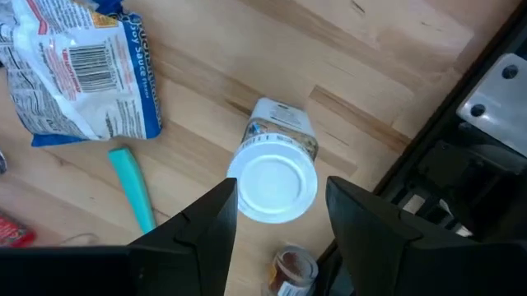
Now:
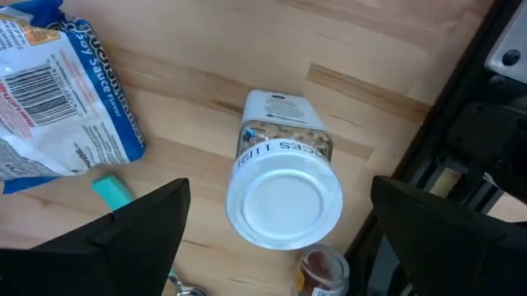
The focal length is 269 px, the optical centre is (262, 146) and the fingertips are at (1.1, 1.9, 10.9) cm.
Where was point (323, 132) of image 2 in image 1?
[312, 138]
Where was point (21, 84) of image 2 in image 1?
[80, 56]
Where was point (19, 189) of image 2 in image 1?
[45, 144]
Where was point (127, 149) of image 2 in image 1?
[147, 127]
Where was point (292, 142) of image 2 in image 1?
[286, 137]
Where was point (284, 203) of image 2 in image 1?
[271, 182]
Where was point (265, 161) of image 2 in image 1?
[263, 146]
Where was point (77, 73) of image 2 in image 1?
[124, 56]
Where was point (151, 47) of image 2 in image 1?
[185, 46]
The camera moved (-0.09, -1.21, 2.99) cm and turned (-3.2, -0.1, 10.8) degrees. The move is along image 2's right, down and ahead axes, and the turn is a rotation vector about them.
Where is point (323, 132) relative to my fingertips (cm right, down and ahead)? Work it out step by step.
Same point in image 1: (312, 138)
Lens distortion: small
Corrected for the turn = (312, 138) rotated by (3.2, 0.1, -10.8) degrees = (309, 114)
Parallax in y = 114 − 132 = -18 px
Pixels from centre = 114 − 146 = -32 px
Depth = (focal length × move down − pixels from centre × move ahead) ÷ parallax = (269 × (-1.21) − (-32) × 2.99) ÷ (-18) = (-325.49 − (-95.68)) ÷ (-18) = -229.81 ÷ (-18) = 12.8 cm
Right of the camera = (x − centre x) × depth ÷ focal length = (323 − 262) × 12.8 ÷ 269 = 2.9 cm
Down from the camera = (y − centre y) × depth ÷ focal length = (132 − 146) × 12.8 ÷ 269 = -0.7 cm
From the fingertips = (right, down, depth) − fingertips = (2.9, -0.7, 12.8) − (1.1, 1.9, 10.9) = (1.8, -2.6, 1.9) cm
Between the fingers? no
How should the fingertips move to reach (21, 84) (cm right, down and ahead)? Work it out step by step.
Same point in image 1: (80, 56)
Lens distortion: small
Corrected for the turn = (80, 56) rotated by (3.2, 0.1, -10.8) degrees = (62, 76)
Parallax in x = 62 − 21 = 41 px
Pixels from centre = 62 − 262 = -200 px
Depth = (focal length × move right − pixels from centre × move ahead) ÷ parallax = (269 × (-0.09) − (-200) × 2.99) ÷ 41 = (-24.21 − (-598)) ÷ 41 = 573.79 ÷ 41 = 14.0 cm
Right of the camera ≈ -12.7 cm
Down from the camera ≈ -3.3 cm
From the fingertips = (right, down, depth) − fingertips = (-12.7, -3.3, 14.0) − (1.1, 1.9, 10.9) = (-13.8, -5.2, 3.1) cm
Between the fingers? no
